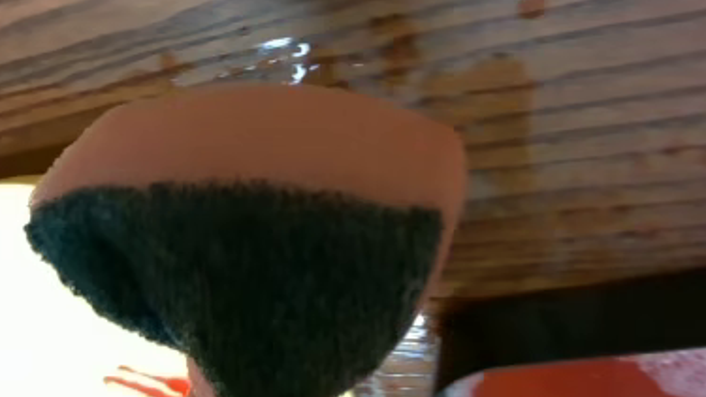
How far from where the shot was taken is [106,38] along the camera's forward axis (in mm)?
187

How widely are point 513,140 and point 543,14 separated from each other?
0.038 meters

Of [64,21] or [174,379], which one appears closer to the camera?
[64,21]

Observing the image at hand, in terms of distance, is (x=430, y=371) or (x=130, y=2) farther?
(x=430, y=371)

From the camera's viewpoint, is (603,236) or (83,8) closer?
(83,8)

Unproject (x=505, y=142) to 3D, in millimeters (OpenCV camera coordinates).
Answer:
(46, -17, 196)

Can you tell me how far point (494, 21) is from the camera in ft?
0.594

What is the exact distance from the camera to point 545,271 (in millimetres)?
215

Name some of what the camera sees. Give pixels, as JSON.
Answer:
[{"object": "sponge", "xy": [245, 275]}]

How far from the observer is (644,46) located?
0.599 feet

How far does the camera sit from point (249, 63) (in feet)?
0.618

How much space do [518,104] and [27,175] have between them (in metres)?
0.170

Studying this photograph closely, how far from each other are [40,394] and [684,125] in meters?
0.252

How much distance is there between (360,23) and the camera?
18.2 centimetres

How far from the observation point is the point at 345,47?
186 millimetres

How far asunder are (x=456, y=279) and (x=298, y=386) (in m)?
0.151

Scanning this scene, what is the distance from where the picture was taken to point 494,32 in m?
0.182

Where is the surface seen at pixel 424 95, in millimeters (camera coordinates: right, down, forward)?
(21, -31, 191)
